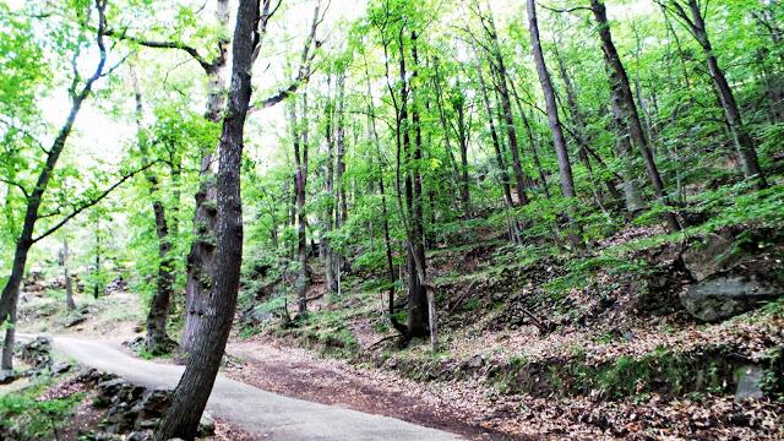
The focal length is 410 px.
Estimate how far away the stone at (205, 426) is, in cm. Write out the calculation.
Edges: (206, 411), (206, 436)
Actual size ≈ 36.5 cm
Size in pixels = 436 - 411 = 25 px
Depth = focal length · actual size / size in pixels = 410 · 36.5 / 25 = 598.6 cm
